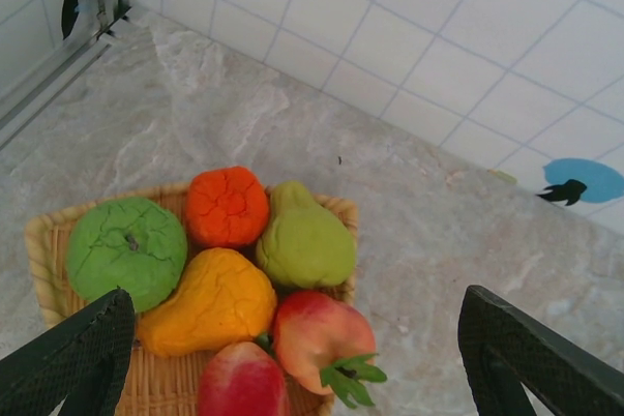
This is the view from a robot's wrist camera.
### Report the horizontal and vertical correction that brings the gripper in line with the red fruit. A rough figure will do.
27 mm to the left, 118 mm down.

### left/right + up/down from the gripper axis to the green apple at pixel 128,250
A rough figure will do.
94 mm to the left, 72 mm down.

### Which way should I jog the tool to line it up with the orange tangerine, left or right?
Left.

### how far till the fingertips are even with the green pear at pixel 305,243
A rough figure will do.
About 137 mm.

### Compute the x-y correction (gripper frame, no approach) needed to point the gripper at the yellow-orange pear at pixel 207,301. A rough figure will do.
51 mm to the left, 104 mm down.

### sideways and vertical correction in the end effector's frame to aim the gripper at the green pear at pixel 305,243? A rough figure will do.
7 mm to the right, 87 mm down.

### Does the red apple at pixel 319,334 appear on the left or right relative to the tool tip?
Right.

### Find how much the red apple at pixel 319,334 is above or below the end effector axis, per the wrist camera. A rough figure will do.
107 mm down.

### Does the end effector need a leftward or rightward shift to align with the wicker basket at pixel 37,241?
Left.

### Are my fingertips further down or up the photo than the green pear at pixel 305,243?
Down.

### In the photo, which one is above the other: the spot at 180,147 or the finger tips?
The spot at 180,147.

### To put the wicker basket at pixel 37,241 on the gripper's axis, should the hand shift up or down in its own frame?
Down.

